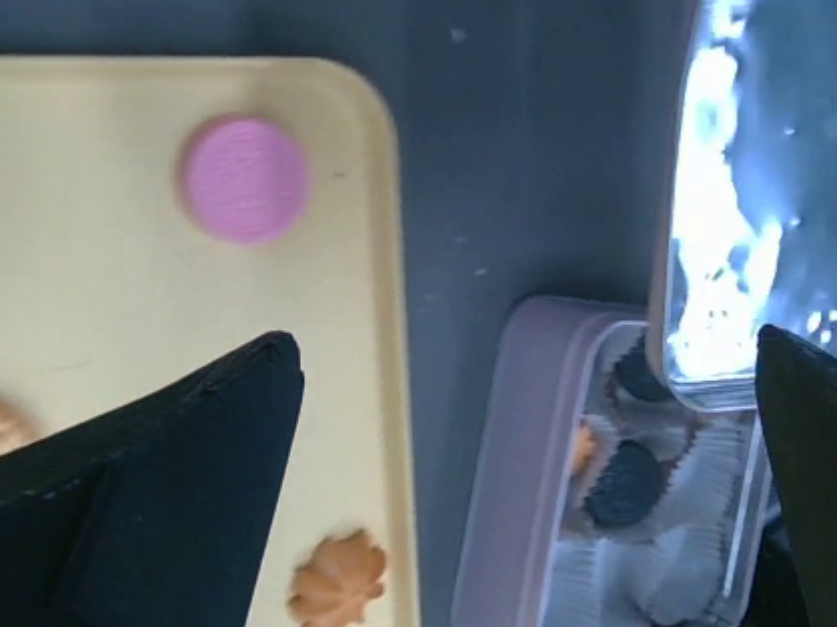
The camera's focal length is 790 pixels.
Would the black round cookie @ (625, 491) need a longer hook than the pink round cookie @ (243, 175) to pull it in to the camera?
Yes
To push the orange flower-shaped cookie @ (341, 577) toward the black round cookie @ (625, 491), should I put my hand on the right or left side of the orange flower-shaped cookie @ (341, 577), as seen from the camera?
Left
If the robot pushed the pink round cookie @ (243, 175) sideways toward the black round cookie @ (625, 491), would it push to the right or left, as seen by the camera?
Right
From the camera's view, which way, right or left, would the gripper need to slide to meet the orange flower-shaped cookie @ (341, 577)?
Left
